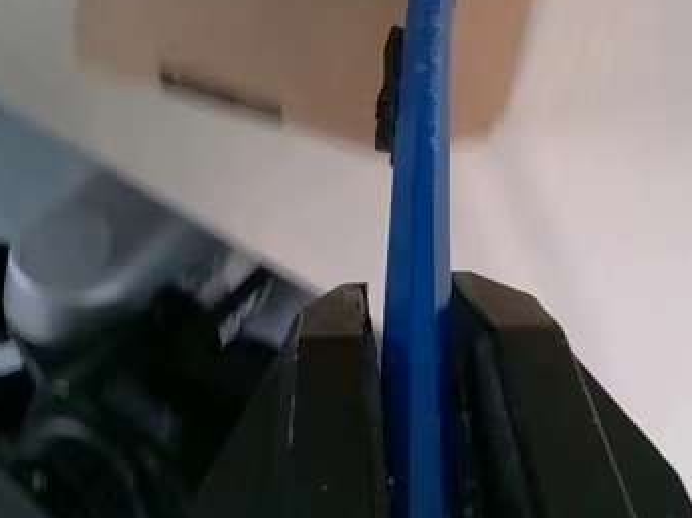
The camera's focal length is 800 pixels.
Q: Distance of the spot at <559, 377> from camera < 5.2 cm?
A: no
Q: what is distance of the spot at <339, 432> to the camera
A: roughly 6.5 cm
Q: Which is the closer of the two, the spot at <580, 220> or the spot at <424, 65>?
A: the spot at <424, 65>
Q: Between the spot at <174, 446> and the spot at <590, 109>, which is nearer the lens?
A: the spot at <590, 109>
